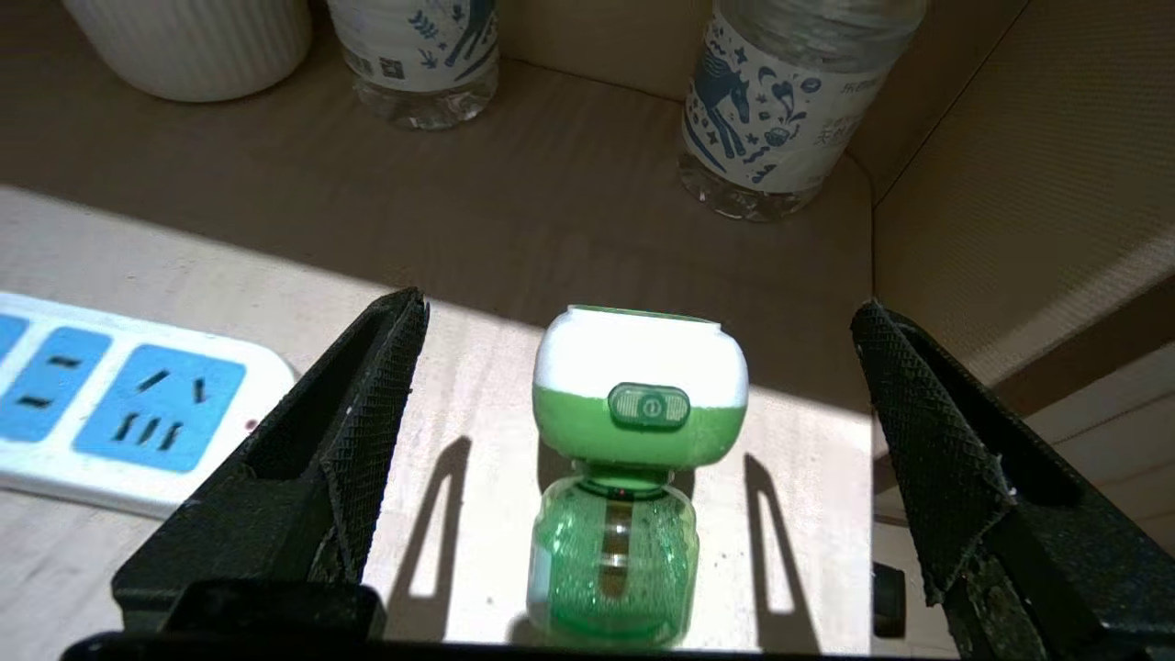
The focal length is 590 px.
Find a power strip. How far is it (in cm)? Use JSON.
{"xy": [136, 397], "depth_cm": 16.6}
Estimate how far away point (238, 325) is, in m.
0.21
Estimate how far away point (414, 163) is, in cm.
26.1
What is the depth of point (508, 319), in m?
0.22
